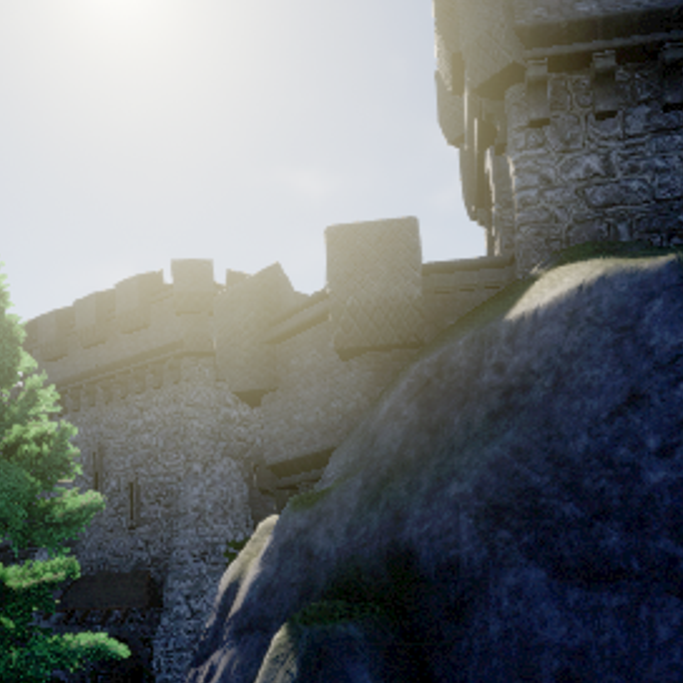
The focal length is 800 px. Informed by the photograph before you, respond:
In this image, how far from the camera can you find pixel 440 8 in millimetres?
16128

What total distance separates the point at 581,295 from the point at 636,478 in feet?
8.57

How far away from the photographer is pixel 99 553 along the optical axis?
30.5 metres

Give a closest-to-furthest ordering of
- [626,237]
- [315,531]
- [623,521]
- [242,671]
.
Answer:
[623,521], [242,671], [315,531], [626,237]

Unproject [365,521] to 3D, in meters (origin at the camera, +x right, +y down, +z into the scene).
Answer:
(0.29, 2.21, 9.56)

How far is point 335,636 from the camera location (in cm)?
762

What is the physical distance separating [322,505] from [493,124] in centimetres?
729

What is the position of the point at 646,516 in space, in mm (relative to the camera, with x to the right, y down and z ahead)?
(2929, 1682, 7414)

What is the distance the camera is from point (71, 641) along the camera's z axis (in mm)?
11891

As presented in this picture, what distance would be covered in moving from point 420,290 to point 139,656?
2358cm

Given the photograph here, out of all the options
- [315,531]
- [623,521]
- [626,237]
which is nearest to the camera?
[623,521]

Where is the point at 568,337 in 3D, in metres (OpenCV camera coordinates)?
(2.60, 0.02, 9.29)

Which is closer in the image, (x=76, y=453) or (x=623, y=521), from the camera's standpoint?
(x=623, y=521)

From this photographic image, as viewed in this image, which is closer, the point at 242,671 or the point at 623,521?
the point at 623,521

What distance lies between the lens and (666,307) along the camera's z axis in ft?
28.6

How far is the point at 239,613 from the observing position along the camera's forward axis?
10.1 m

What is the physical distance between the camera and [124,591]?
28.3 meters

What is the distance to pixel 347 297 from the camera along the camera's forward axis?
12118mm

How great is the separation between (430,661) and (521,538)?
1.59m

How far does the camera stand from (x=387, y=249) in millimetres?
12228

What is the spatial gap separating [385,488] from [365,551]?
0.94 m

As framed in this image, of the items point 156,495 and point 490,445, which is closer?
point 490,445

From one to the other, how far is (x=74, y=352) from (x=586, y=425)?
90.7 ft
